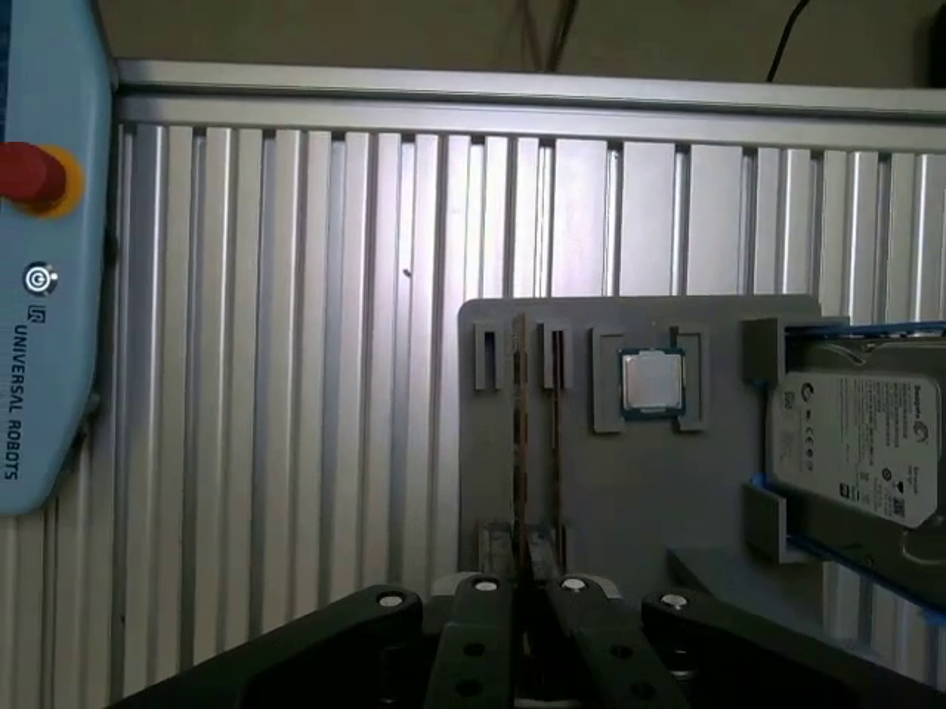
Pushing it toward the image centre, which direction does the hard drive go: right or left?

left

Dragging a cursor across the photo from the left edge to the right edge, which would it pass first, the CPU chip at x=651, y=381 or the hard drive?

the CPU chip

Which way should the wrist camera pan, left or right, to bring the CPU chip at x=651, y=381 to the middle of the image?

right

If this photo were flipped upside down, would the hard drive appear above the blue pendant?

yes

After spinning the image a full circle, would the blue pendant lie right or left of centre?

left

